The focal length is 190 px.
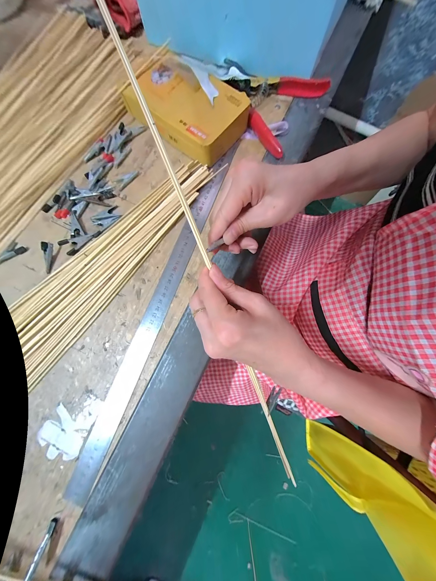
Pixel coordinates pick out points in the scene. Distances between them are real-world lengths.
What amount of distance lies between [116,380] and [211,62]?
528 millimetres

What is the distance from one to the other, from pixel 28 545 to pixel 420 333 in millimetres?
464

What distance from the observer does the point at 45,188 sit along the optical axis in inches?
11.47

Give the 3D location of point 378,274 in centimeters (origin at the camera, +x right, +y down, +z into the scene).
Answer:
(17.9, -1.8, 21.2)

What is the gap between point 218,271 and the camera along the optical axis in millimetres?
178

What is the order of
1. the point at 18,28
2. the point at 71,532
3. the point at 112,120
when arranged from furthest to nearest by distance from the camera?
the point at 18,28
the point at 112,120
the point at 71,532

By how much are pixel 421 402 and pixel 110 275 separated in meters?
0.401

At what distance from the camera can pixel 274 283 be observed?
0.337m

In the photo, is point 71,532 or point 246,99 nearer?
point 71,532

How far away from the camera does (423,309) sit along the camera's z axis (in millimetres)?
160

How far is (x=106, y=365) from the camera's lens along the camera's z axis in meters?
0.248

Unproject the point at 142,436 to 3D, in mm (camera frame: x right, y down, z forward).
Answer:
(-91, 175, 228)

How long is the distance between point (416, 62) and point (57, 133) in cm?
101.7

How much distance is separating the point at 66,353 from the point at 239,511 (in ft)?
3.272

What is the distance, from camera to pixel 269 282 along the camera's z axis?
333 mm

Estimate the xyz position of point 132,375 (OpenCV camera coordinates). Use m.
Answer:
(-0.111, 0.111, 0.246)

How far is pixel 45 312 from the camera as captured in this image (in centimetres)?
25.3

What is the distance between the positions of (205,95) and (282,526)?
4.339 ft

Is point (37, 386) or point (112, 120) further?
point (112, 120)

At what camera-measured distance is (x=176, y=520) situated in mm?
739

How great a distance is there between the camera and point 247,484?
2.591 feet

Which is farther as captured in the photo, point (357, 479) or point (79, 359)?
point (357, 479)

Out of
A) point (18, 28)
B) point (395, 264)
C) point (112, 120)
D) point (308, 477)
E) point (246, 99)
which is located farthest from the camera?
point (308, 477)
